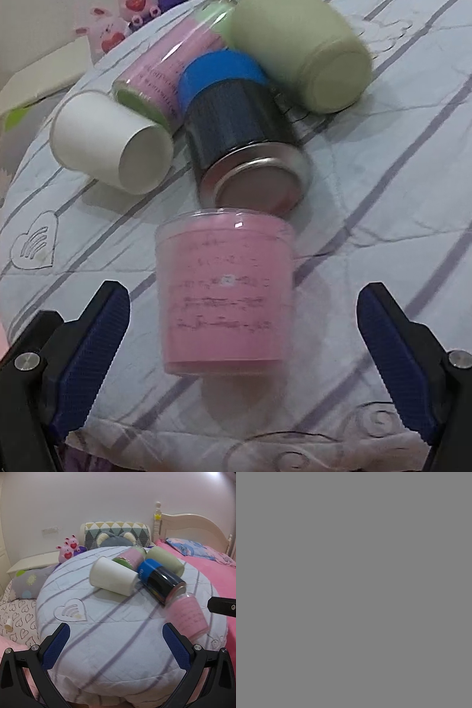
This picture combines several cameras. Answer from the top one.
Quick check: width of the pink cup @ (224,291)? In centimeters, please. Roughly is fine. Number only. 6
